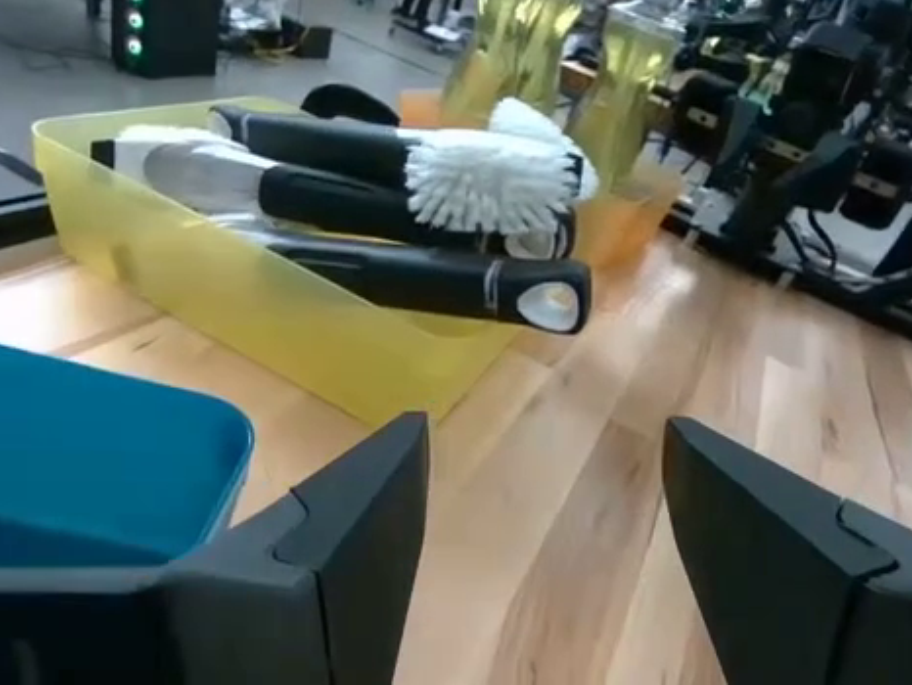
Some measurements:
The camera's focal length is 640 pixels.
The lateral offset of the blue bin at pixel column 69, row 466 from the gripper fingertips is 15.5 cm to the left.
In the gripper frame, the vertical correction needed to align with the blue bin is 5.7 cm down.
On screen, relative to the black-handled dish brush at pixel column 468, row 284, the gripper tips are lower.
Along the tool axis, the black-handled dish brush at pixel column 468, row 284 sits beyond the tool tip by 17.5 cm.
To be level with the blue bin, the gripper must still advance 8.5 cm.
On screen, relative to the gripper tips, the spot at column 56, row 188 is higher.
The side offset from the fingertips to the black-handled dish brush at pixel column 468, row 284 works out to 2.5 cm to the left.
